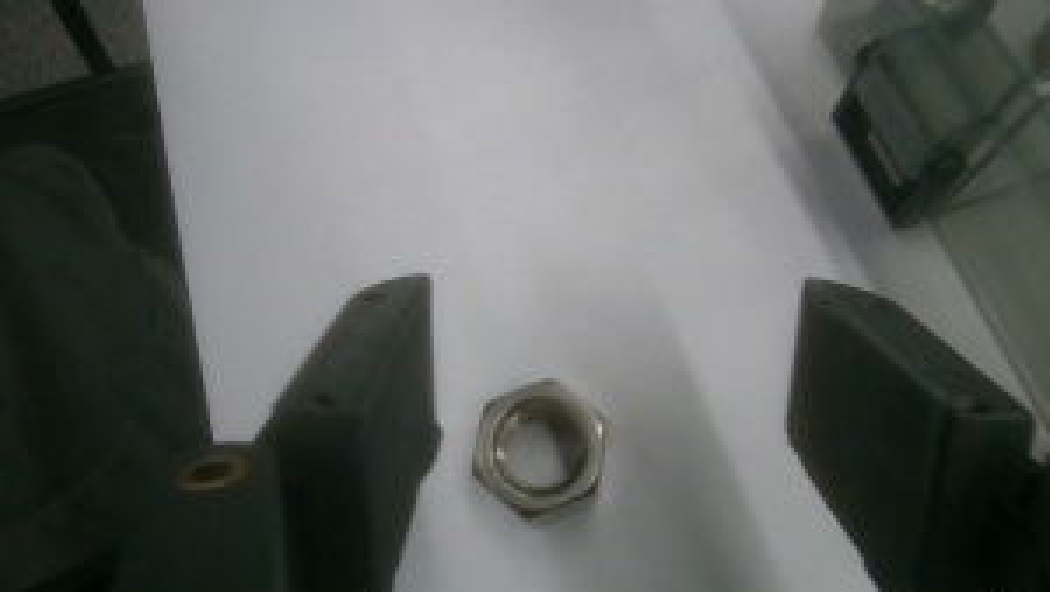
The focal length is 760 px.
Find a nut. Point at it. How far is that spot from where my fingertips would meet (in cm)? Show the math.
Where the fingertips would meet: pixel (604, 339), depth ≈ 11.2 cm
Nut: pixel (544, 404), depth ≈ 12.9 cm
Forward = object depth − fingertip depth = 12.9 − 11.2 = 1.7 cm
Right of the fingertips ≈ -0.9 cm
Down from the fingertips ≈ 1.2 cm
Distance = √(forward² + right² + down²) = √(1.7² + (-0.9)² + 1.2²) = 2.3 cm
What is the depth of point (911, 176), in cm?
12.7
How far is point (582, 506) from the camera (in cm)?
13.0
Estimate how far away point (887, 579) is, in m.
0.077
